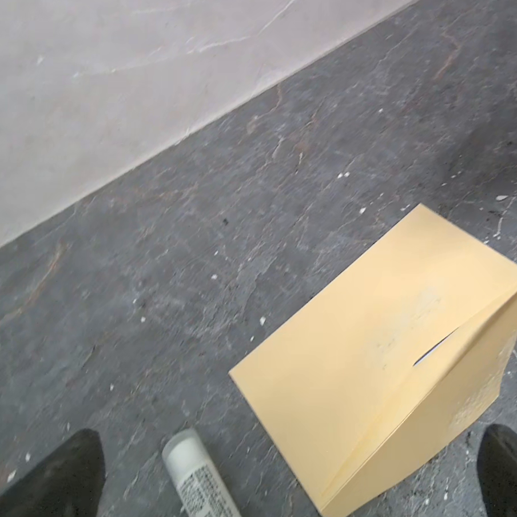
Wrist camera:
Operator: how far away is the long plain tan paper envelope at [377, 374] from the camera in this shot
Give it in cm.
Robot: Roughly 27.3 cm.
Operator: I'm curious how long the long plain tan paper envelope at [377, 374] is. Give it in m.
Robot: That's around 0.218 m.
